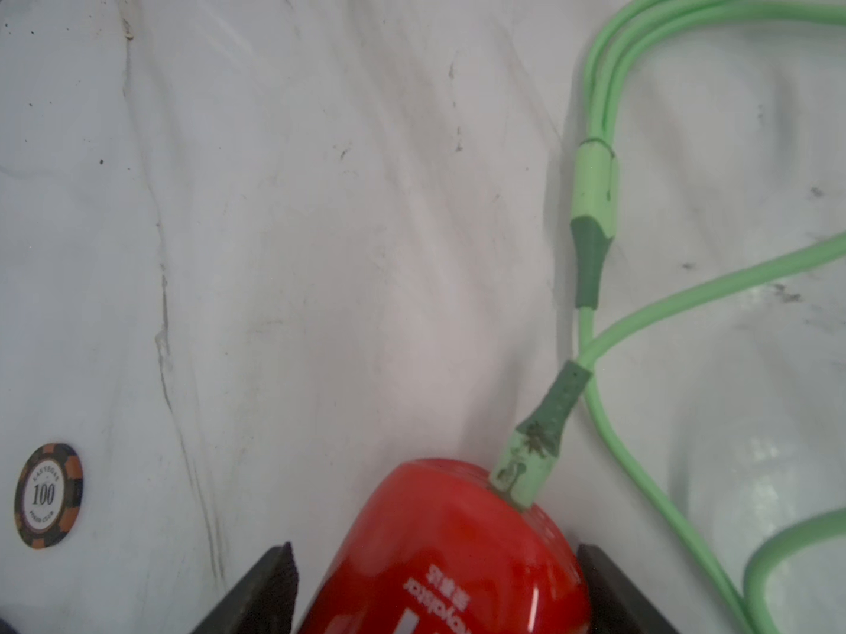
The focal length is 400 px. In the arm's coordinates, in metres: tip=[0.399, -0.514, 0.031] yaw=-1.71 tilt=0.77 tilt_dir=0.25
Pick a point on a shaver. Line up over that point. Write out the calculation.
Shaver: at (445, 602)
Going straight down, the gripper lands at: (436, 570)
Offset right in the picture ≈ 0.009 m
Offset up in the picture ≈ 0.000 m
Picture right, in the arm's axes = (cos(yaw), sin(yaw)) = (cos(-1.71), sin(-1.71)) = (-0.139, -0.990)
Picture up, in the arm's axes = (-sin(yaw), cos(yaw)) = (0.990, -0.139)
Move = offset right × picture right + offset up × picture up = 0.009 × (-0.139, -0.990) + 0.000 × (0.990, -0.139) = (-0.001, -0.009) m
Goal = tip + move = (0.399, -0.514) + (-0.001, -0.009) = (0.398, -0.523) m
Distance to move = √((-0.001)² + (-0.009)²) = 0.009 m
Lined up already (within 0.02 m)? 0.009 < 0.02, so yes
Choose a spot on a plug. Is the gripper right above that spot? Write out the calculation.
Plug: at (534, 449)
Going straight down, the gripper lands at: (436, 570)
Offset right in the picture ≈ 0.026 m
Offset up in the picture ≈ 0.026 m
Picture right, in the arm's axes = (cos(yaw), sin(yaw)) = (cos(-1.71), sin(-1.71)) = (-0.139, -0.990)
Picture up, in the arm's axes = (-sin(yaw), cos(yaw)) = (0.990, -0.139)
Move = offset right × picture right + offset up × picture up = 0.026 × (-0.139, -0.990) + 0.026 × (0.990, -0.139) = (0.022, -0.029) m
Goal = tip + move = (0.399, -0.514) + (0.022, -0.029) = (0.421, -0.543) m
Distance to move = √(0.022² + (-0.029)²) = 0.036 m
Lined up (within 0.02 m)? 0.036 ≥ 0.02, so no
